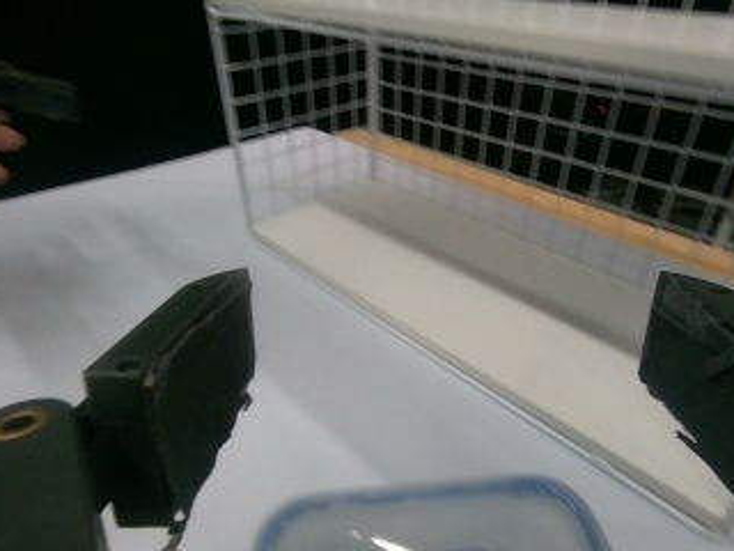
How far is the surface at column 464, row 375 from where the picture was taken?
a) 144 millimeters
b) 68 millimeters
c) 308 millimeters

c

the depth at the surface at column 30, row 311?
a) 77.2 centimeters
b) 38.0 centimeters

b

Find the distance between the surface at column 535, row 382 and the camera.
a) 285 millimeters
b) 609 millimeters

a

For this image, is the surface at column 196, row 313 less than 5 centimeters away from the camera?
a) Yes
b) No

b

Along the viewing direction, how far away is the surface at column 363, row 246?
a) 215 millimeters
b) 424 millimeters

b

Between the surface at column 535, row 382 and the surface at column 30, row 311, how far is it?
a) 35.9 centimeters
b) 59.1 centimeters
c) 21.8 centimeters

a

